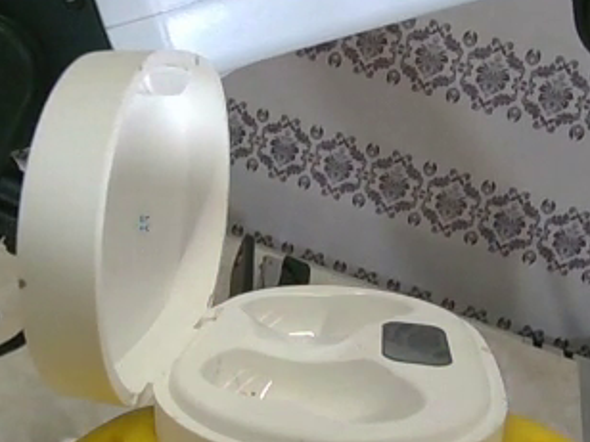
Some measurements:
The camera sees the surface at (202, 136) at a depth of 10.4cm.
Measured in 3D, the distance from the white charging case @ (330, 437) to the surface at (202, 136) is 4.9cm.
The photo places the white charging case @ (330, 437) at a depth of 6.9cm.
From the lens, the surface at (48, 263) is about 6.9cm away.
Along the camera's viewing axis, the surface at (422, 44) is 69.9cm out.
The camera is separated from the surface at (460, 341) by 9.4cm.
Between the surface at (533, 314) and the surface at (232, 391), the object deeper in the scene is the surface at (533, 314).
